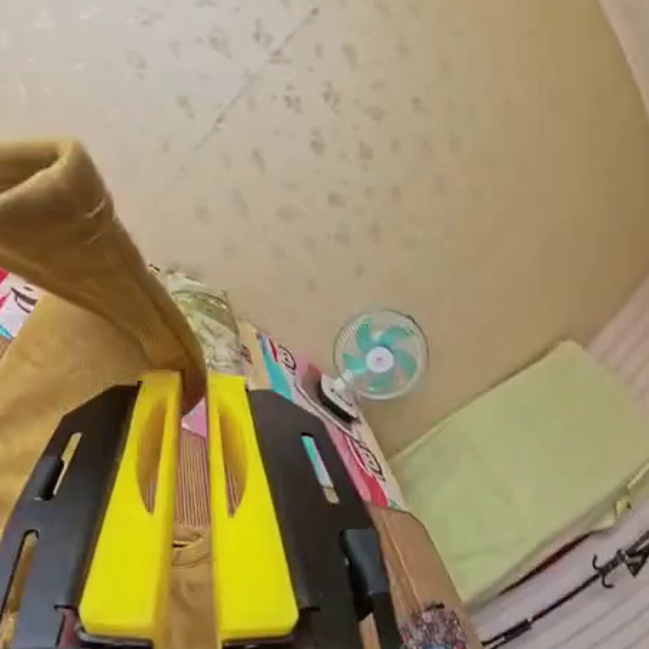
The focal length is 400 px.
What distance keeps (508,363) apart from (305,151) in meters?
1.652

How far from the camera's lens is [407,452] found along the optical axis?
237.5cm

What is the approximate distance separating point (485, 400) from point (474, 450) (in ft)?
0.980

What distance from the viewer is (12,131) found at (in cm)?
96.7

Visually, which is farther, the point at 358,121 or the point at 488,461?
the point at 488,461

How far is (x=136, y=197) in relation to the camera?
126.2 centimetres

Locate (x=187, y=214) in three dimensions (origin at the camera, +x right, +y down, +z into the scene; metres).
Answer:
(-0.468, -0.404, 1.363)

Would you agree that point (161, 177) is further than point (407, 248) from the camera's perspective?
No

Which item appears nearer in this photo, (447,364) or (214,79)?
(214,79)

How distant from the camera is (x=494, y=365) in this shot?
227.5cm

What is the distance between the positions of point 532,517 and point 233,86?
7.707 ft

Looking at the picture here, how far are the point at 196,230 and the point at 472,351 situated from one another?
155.0cm

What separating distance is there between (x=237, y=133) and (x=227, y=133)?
0.034 m

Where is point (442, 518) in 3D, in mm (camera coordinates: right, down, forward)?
(718, 1036, 2095)

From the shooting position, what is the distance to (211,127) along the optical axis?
125.4cm

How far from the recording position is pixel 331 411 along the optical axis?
1615mm

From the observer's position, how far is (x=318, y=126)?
1390 millimetres

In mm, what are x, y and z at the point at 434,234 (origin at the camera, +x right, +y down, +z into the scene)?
(488, -390, 1764)

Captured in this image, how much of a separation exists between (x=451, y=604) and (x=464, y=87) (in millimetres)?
1849

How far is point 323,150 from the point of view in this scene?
1436 mm

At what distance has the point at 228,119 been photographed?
1.265 metres
